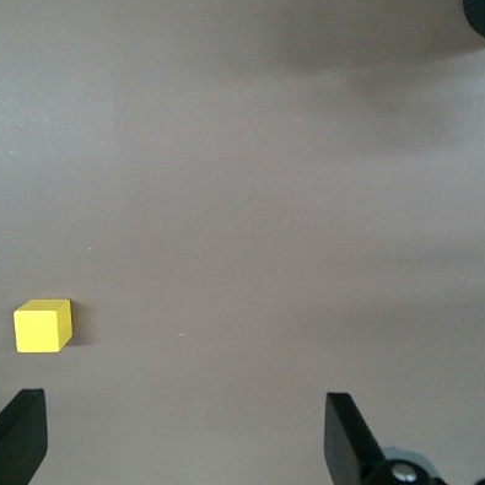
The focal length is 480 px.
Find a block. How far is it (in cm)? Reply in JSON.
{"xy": [42, 321], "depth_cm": 52.9}
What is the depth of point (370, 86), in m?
0.54
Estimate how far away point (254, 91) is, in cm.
54.2
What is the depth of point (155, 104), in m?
0.55
